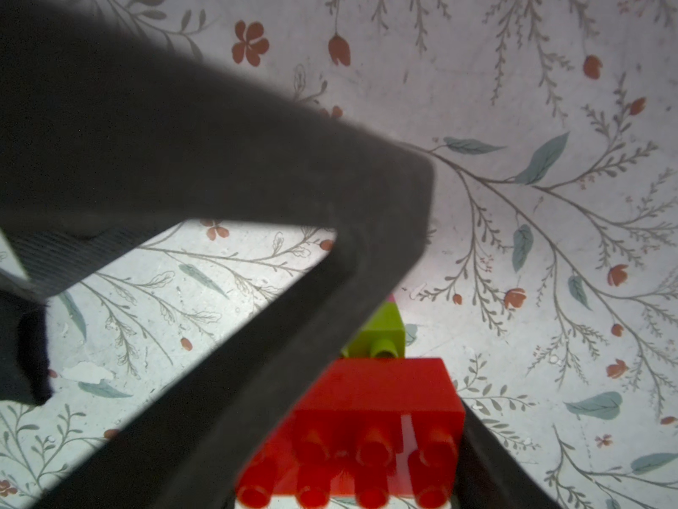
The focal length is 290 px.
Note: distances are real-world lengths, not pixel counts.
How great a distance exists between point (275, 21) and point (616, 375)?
0.829 ft

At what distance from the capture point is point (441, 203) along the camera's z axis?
0.141 meters

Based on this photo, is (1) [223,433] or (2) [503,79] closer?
(1) [223,433]

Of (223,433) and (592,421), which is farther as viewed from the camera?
(592,421)

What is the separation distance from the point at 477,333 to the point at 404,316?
4.3 cm

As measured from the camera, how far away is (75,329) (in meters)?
0.166

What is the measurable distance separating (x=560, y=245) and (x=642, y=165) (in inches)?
1.91

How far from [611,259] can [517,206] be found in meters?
0.059

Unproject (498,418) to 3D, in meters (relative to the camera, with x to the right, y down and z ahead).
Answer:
(0.099, 0.095, 0.176)

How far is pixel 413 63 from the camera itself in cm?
12.4

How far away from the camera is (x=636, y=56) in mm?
121

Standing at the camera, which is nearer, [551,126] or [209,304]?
[551,126]

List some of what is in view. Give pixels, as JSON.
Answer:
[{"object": "red oblong brick", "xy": [378, 392]}]

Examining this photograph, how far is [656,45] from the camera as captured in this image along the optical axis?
120 mm

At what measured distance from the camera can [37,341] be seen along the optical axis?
0.167 meters

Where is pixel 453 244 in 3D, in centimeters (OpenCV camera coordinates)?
(5.9, -0.5, 14.6)

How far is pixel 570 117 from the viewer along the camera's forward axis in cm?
12.8

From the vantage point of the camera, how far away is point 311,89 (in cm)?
12.8
